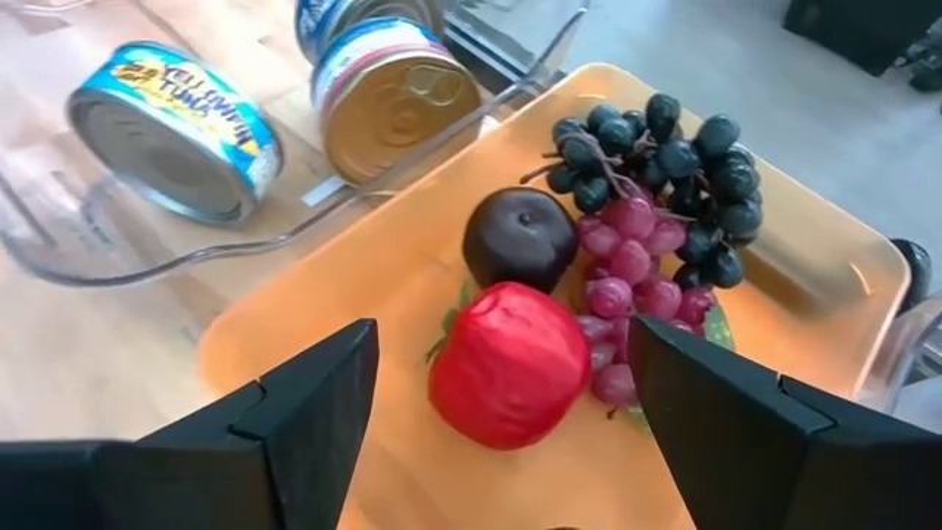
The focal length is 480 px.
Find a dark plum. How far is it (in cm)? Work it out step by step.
Pixel: (518, 239)
Edges: (464, 234), (577, 242)
Span in the image = sqrt((577 - 464)^2 + (242 - 234)^2) = 113 px
Real span ≈ 5.3 cm
Depth = focal length * real span / span in the image = 480 * 5.3 / 113 = 22.5 cm
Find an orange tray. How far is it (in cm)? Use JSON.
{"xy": [839, 243], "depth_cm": 23.9}
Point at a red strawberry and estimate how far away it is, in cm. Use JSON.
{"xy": [508, 365], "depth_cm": 17.7}
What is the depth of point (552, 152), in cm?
26.4
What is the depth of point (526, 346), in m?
0.18
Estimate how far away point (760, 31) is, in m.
2.10
